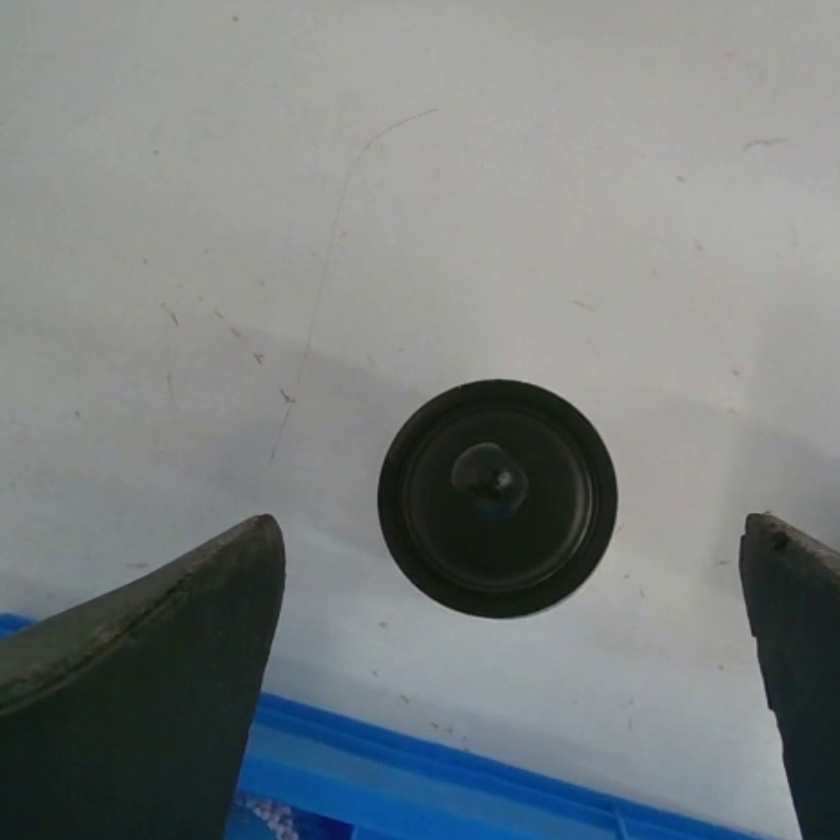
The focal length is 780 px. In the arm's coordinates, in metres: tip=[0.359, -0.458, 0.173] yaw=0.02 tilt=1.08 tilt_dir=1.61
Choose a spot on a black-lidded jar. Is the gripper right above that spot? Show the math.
Black-lidded jar: pixel (496, 496)
Spot straight below the gripper: (518, 546)
Gap right in the image ≈ -0.004 m
Gap up in the image ≈ 0.008 m
Image right, in the arm's axes = (cos(yaw), sin(yaw)) = (cos(0.02), sin(0.02)) = (1.000, 0.020)
Image up, in the arm's axes = (-sin(yaw), cos(yaw)) = (-0.020, 1.000)
Move = gap right · image right + gap up · image up = -0.004 · (1.000, 0.020) + 0.008 · (-0.020, 1.000) = (-0.004, 0.008) m
Goal = tip + move = (0.359, -0.458) + (-0.004, 0.008) = (0.355, -0.450) m
Length of the move = √((-0.004)² + 0.008²) = 0.009 m
Lined up (within 0.02 m)? 0.009 < 0.02, so yes
